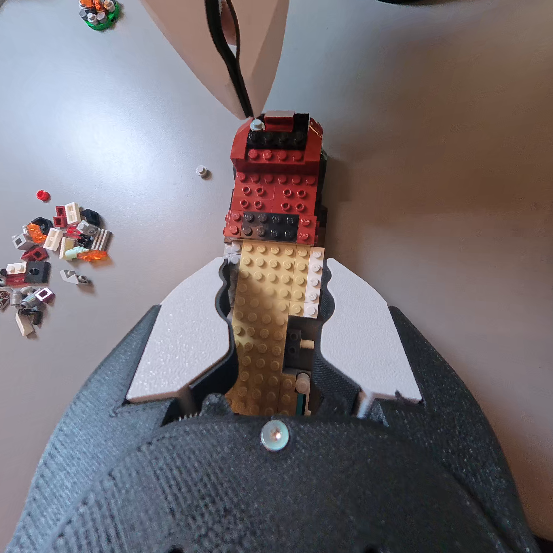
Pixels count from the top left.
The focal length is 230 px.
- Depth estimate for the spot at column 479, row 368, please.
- 132 millimetres
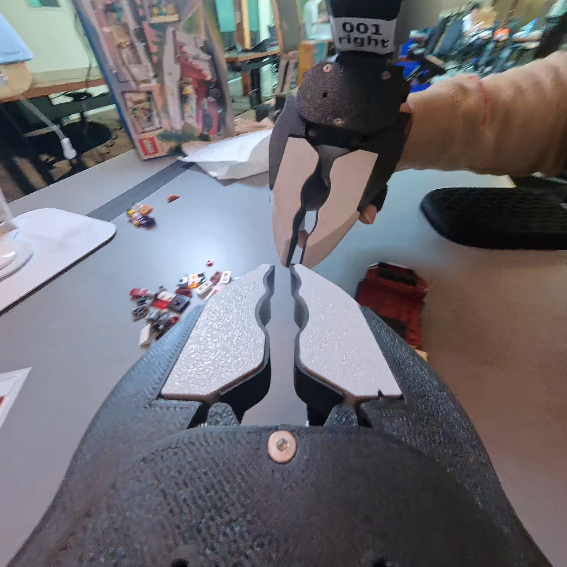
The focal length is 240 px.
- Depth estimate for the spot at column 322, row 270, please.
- 262 millimetres
